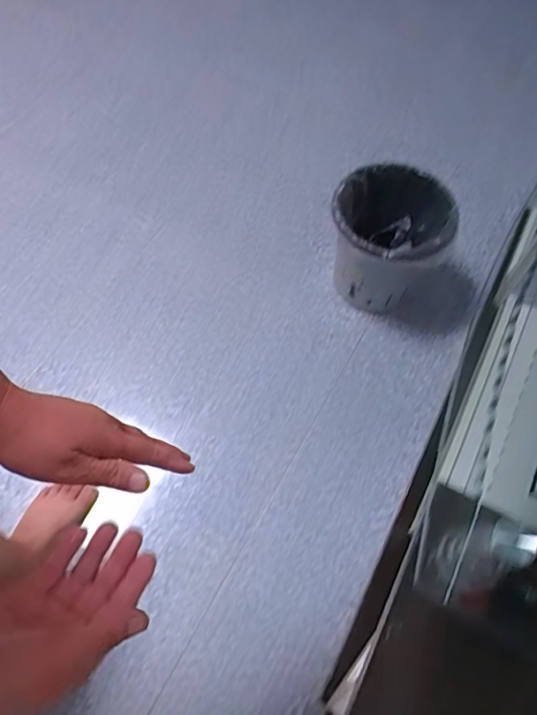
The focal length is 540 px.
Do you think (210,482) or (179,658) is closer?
(179,658)

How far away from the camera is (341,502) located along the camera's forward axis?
108.5 cm

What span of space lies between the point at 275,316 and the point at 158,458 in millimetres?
851

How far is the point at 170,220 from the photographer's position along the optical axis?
4.807 feet

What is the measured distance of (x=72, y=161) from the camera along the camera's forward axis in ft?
5.53

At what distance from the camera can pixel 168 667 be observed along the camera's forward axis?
94.7 cm

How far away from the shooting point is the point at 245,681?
0.94 m

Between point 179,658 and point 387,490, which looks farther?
point 387,490

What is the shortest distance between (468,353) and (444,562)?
60.0 centimetres

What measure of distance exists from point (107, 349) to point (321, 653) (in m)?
0.78

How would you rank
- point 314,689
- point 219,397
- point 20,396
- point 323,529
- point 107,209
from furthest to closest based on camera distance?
point 107,209 > point 219,397 > point 323,529 > point 314,689 > point 20,396

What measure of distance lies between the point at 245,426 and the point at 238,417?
0.02 m

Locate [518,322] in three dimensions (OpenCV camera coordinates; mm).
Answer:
(504, -70, 1080)

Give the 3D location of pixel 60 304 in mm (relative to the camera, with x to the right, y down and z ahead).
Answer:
(-506, -130, 1304)

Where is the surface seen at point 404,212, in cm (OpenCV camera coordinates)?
(29.1, -31.2, 115.1)

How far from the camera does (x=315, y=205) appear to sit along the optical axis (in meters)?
1.34

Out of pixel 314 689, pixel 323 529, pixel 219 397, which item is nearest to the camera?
pixel 314 689

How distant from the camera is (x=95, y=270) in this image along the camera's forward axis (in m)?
1.34

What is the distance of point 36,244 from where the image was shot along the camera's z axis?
1373 mm

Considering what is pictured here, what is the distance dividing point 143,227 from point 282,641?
104.3 cm

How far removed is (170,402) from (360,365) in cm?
43.1

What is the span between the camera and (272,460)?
44.60 inches

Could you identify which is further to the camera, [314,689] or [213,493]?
[213,493]
